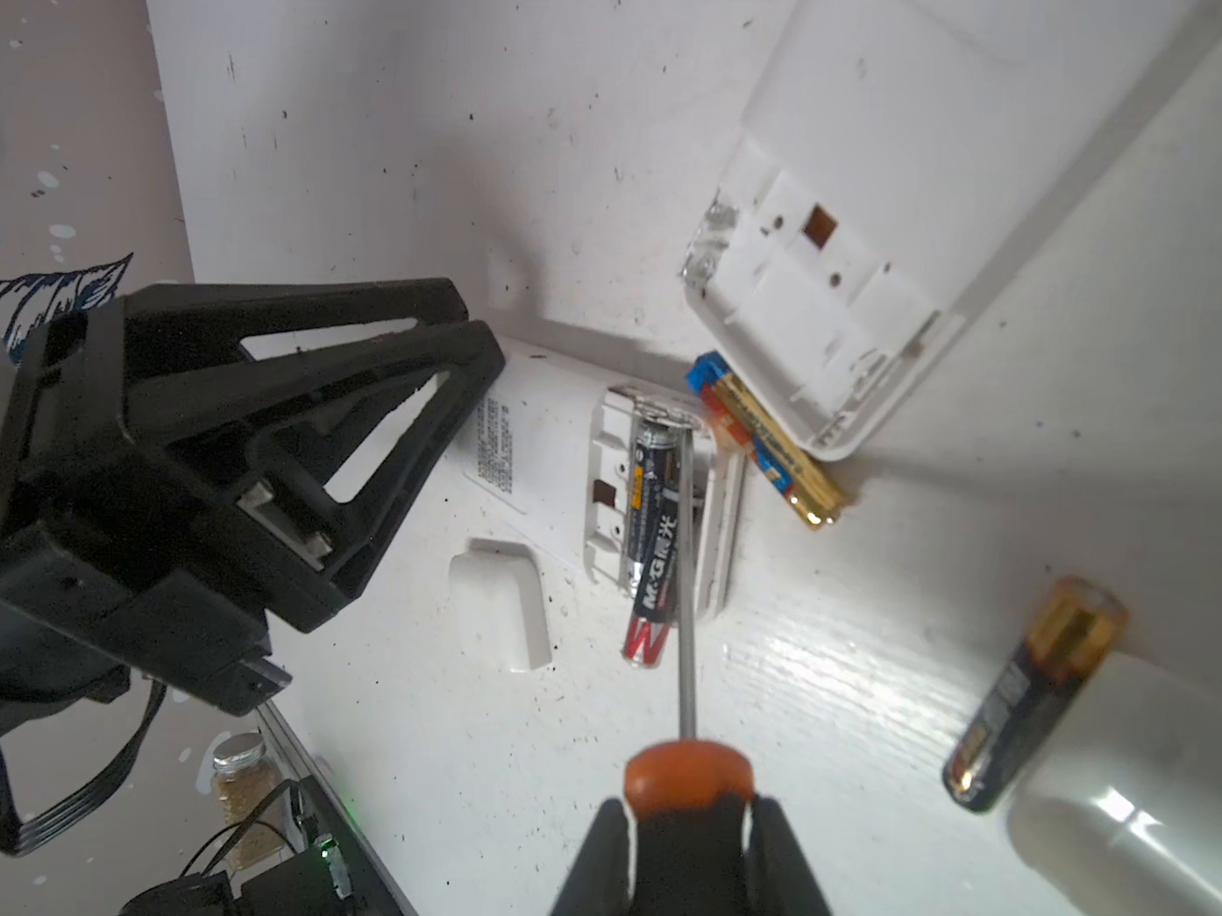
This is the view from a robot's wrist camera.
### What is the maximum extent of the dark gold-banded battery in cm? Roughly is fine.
4 centimetres

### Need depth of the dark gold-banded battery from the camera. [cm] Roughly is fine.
9 centimetres

